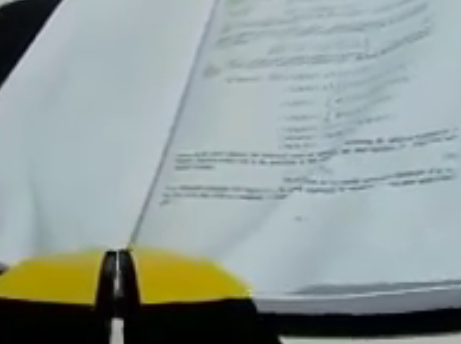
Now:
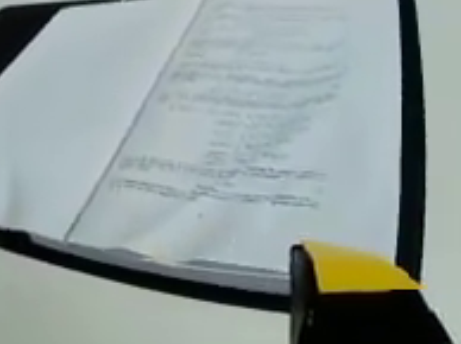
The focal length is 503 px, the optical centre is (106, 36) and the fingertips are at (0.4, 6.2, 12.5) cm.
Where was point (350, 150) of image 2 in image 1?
out of view
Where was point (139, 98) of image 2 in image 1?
[181, 77]
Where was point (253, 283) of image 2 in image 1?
[403, 303]
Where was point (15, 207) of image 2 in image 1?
[41, 243]
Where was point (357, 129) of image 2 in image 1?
out of view
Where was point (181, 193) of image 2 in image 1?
[266, 192]
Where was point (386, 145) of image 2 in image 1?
out of view
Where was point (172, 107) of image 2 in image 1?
[227, 81]
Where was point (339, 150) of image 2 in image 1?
[458, 96]
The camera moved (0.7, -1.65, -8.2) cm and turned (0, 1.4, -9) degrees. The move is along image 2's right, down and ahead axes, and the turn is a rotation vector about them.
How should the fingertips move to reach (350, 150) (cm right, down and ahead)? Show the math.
In image 1: out of view, so can't triangulate
Estimated depth: about 25.9 cm
Right of the camera: about 14.0 cm
Down from the camera: about 6.5 cm
Offset = (right, down, depth) - fingertips = (14.0, 6.5, 25.9) - (0.4, 6.2, 12.5) = (13.6, 0.3, 13.4) cm
Between the fingers? no
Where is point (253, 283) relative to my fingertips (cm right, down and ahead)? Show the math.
In image 1: (403, 303)
Lens distortion: too large to triangulate
Estimated depth: about 21.9 cm
Right of the camera: about 7.2 cm
Down from the camera: about 12.2 cm
Offset = (right, down, depth) - fingertips = (7.2, 12.2, 21.9) - (0.4, 6.2, 12.5) = (6.8, 6.0, 9.4) cm
Between the fingers? no
